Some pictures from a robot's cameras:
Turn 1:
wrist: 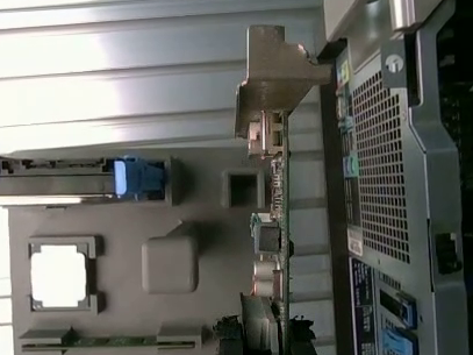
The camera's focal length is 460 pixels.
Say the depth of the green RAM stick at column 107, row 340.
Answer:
about 36.6 centimeters
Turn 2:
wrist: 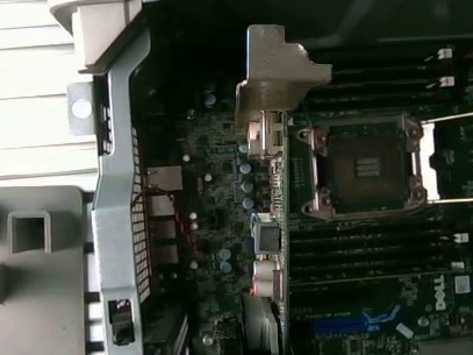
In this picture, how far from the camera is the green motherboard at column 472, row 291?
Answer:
about 34.4 centimeters
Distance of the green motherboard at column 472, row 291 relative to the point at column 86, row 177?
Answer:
about 31.3 centimeters
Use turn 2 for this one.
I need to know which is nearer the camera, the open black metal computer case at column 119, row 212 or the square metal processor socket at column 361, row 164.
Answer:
the open black metal computer case
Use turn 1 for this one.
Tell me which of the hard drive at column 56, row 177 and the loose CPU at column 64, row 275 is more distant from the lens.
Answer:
the loose CPU
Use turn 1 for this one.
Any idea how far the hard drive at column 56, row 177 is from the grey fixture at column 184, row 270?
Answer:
about 8.0 centimeters
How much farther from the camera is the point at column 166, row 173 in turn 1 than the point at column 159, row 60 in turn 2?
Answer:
7.5 centimeters
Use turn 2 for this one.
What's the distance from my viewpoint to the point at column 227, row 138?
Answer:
about 34.8 centimeters
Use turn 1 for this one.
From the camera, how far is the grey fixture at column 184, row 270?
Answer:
about 23.9 centimeters
